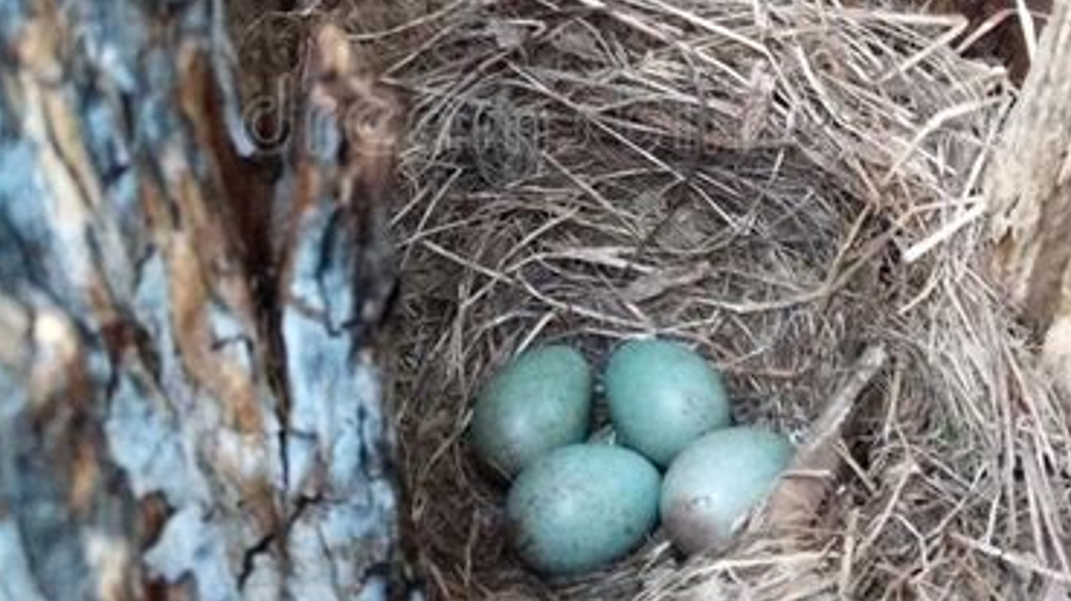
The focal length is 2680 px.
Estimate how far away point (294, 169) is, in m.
0.39
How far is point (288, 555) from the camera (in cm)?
39.3
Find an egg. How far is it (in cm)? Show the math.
Location: (581, 509)
Edge pixels: (512, 538), (657, 474)
Size in pixels = sqrt((657 - 512)**2 + (538 - 474)**2) = 158 px
Real size ~ 2.8 cm
Distance from the camera = focal length * real size / size in pixels = 2680 * 2.8 / 158 = 47.5 cm
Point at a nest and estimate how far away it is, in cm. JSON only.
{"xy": [857, 576], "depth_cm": 44.9}
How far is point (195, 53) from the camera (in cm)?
37.7
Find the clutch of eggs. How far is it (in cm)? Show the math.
Location: (625, 471)
Edge pixels: (474, 448), (790, 460)
Size in pixels = sqrt((790 - 474)**2 + (460 - 448)**2) = 316 px
Real size ~ 5.8 cm
Distance from the camera = focal length * real size / size in pixels = 2680 * 5.8 / 316 = 49.2 cm
